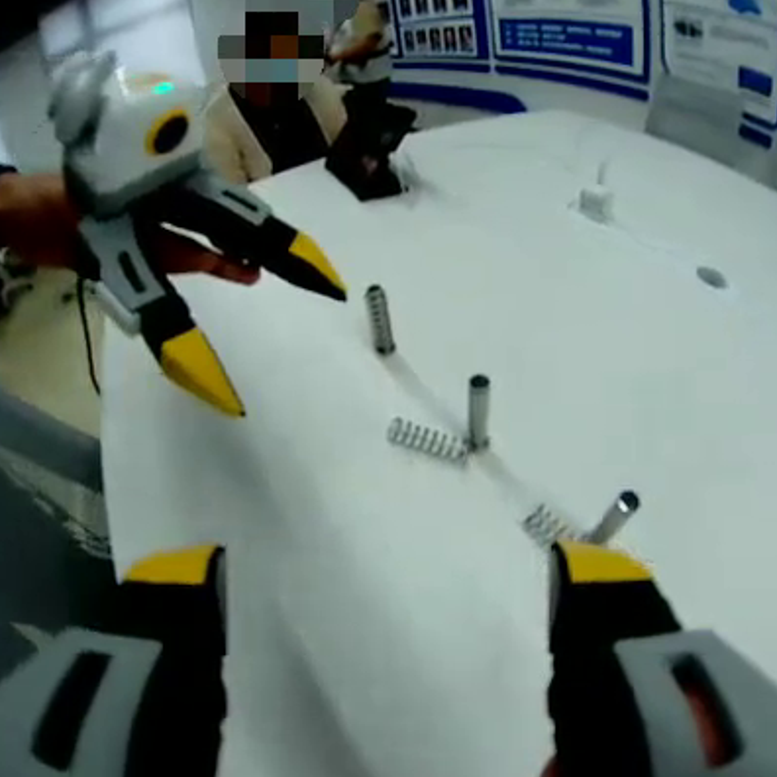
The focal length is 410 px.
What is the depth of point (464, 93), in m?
2.684
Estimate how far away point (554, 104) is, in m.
2.089
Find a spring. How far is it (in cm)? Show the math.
Position in the image: (418, 438)
Opposite edges: (390, 428), (466, 453)
Apparent size = sqrt((466 - 390)^2 + (453 - 428)^2) = 80 px
Physical size ≈ 5.2 cm
Depth = focal length * physical size / apparent size = 410 * 5.2 / 80 = 26.6 cm
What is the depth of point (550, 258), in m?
0.393
